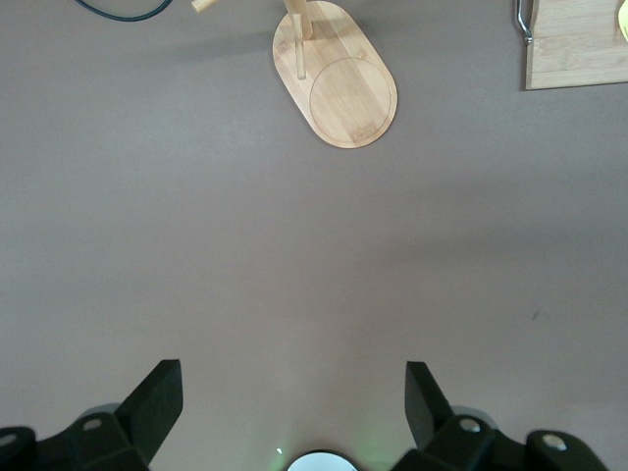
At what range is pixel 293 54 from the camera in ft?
1.81

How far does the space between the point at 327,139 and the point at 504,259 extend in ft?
1.13

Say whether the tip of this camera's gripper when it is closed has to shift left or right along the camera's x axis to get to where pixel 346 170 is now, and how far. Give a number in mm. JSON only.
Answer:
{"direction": "right", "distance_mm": 57}

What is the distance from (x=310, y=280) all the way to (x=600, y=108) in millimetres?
507

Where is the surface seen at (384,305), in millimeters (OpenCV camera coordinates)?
(113, 111, 640)

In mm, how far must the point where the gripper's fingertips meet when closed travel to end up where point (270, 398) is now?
579

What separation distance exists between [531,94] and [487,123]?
73mm

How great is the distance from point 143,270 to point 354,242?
0.36 meters

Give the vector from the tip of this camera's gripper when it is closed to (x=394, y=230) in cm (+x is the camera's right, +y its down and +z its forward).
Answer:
(13.5, -7.8, 44.6)

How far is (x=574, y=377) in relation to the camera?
0.65m

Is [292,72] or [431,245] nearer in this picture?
[292,72]

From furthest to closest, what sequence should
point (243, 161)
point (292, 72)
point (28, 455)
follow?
point (243, 161) > point (292, 72) > point (28, 455)

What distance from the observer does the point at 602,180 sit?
0.58m

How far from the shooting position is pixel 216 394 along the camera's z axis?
694mm

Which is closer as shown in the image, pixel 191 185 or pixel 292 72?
pixel 292 72

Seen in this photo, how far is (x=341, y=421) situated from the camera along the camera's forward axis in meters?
0.69

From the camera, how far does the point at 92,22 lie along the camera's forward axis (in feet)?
1.85

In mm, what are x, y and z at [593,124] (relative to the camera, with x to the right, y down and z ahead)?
(411, -172, 561)

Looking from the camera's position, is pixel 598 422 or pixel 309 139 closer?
pixel 309 139

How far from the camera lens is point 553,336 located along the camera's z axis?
2.093ft

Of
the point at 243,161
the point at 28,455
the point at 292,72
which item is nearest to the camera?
the point at 28,455

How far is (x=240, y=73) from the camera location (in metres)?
0.57

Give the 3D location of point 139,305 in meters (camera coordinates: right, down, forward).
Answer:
(-0.310, 0.115, 0.662)

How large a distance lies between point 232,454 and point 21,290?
0.49 meters

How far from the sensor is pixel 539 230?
1.968 feet

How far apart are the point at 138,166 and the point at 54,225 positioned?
0.606ft

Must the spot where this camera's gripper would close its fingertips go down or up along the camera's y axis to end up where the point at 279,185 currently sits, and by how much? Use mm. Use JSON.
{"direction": "up", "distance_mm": 147}
